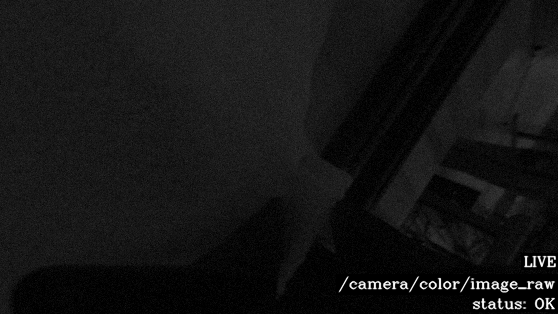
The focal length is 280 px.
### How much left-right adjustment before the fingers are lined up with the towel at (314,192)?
Something like 0.2 centimetres right.

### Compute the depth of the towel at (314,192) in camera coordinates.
10.4 centimetres from the camera.

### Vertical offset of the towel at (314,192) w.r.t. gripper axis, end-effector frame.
About 0.8 centimetres up.

